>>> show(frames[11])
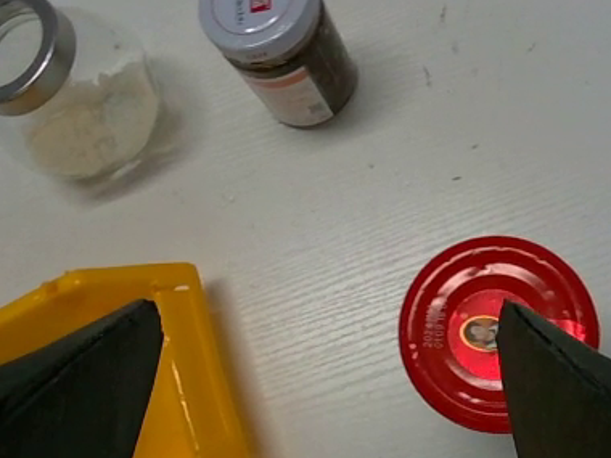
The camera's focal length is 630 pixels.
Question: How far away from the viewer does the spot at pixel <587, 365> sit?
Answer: 10.0 cm

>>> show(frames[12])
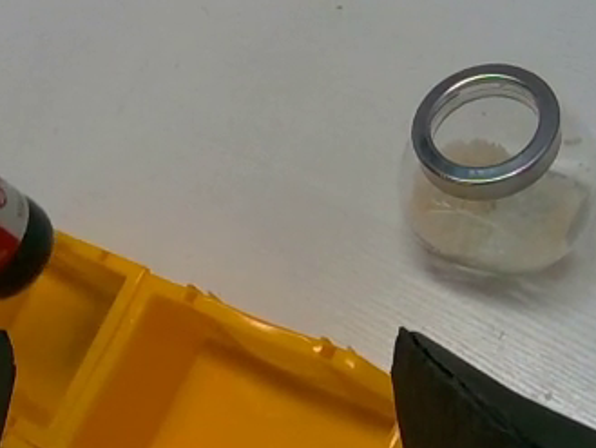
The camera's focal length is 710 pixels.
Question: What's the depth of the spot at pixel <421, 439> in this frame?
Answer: 12.7 cm

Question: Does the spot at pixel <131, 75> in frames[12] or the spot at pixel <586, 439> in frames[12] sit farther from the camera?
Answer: the spot at pixel <131, 75> in frames[12]

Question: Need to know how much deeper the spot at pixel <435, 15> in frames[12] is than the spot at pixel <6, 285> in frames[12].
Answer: 14.7 cm

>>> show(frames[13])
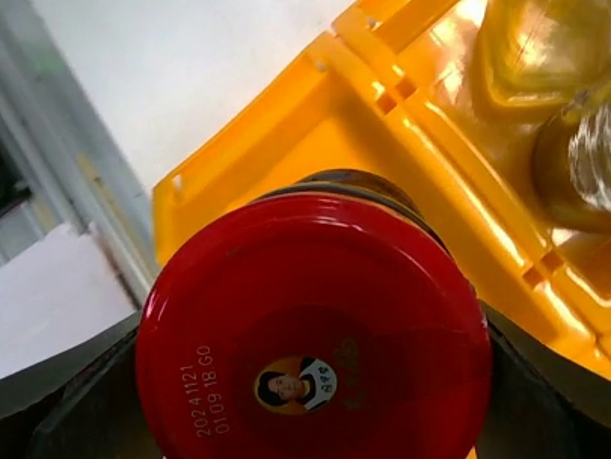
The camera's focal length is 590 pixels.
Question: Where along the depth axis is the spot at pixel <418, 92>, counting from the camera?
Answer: 23.1 cm

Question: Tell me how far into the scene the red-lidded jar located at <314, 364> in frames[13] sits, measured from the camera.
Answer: 10.5 cm

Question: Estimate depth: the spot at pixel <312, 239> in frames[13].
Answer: 10.1 cm

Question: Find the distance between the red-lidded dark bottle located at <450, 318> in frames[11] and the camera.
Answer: 20.9 cm

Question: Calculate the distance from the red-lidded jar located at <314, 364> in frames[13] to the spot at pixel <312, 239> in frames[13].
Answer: 2.3 cm

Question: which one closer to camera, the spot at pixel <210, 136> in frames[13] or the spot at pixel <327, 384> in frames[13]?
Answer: the spot at pixel <327, 384> in frames[13]

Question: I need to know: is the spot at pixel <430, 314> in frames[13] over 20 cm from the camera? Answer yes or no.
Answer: no

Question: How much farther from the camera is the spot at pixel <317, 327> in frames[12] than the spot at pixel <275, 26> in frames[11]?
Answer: 13.2 cm

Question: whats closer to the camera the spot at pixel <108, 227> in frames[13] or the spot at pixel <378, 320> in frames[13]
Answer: the spot at pixel <378, 320> in frames[13]

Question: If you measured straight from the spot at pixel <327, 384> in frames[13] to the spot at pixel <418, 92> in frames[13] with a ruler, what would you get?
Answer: 15.5 cm

